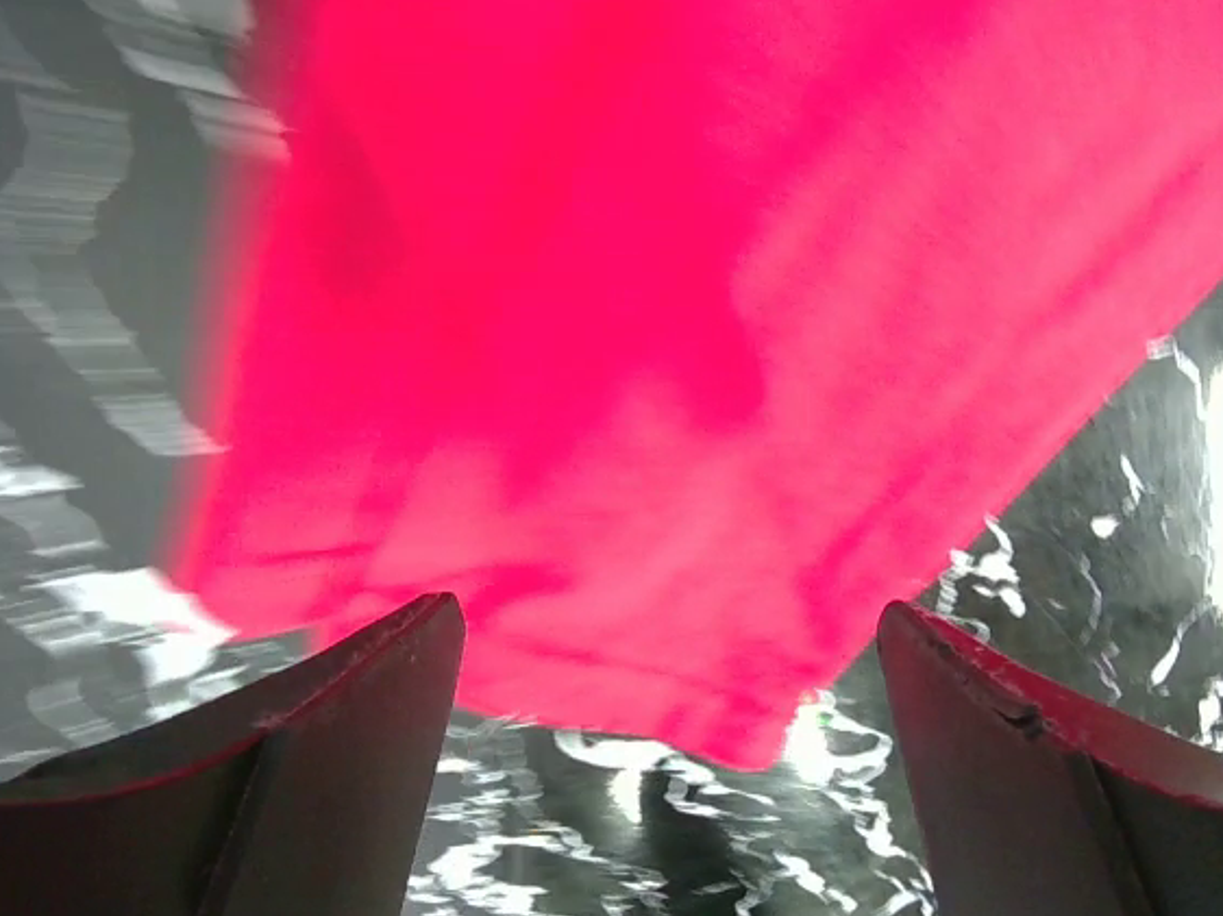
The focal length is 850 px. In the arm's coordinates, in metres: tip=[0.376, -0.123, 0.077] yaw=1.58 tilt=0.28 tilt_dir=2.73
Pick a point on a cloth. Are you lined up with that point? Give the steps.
Cloth: at (660, 312)
Where the gripper would land: (640, 429)
Offset right in the image ≈ 0.005 m
Offset up in the image ≈ 0.029 m
Image right, in the arm's axes = (cos(yaw), sin(yaw)) = (cos(1.58), sin(1.58)) = (-0.009, 1.000)
Image up, in the arm's axes = (-sin(yaw), cos(yaw)) = (-1.000, -0.009)
Move = offset right * image right + offset up * image up = 0.005 * (-0.009, 1.000) + 0.029 * (-1.000, -0.009) = (-0.029, 0.005) m
New position = tip + move = (0.376, -0.123) + (-0.029, 0.005) = (0.347, -0.118) m
Length of the move = sqrt((-0.029)^2 + 0.005^2) = 0.029 m
Lined up (within 0.02 m)? 0.029 >= 0.02, so no
